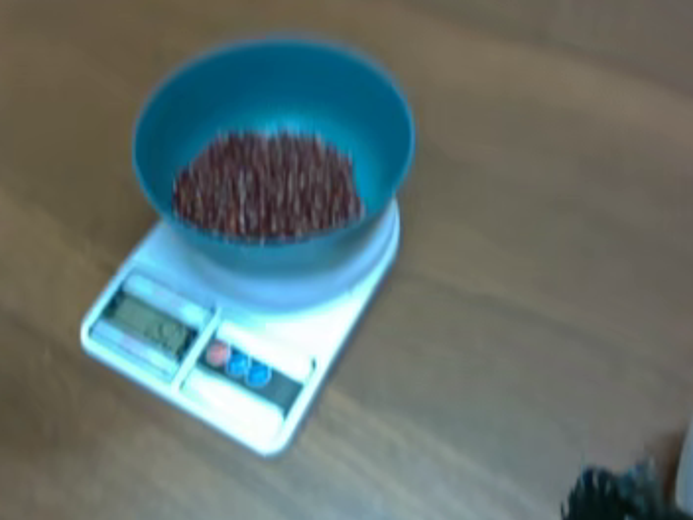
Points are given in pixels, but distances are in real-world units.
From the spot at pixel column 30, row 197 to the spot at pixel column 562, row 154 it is 416 mm.
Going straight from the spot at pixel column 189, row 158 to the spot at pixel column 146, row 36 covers 224 mm.
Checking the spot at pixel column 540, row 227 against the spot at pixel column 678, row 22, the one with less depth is the spot at pixel column 540, row 227.
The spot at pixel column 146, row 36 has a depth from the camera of 585 mm.
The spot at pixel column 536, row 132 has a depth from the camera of 532 mm.
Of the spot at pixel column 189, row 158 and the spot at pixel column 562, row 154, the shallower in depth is the spot at pixel column 189, row 158.
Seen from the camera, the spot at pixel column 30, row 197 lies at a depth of 473 mm.
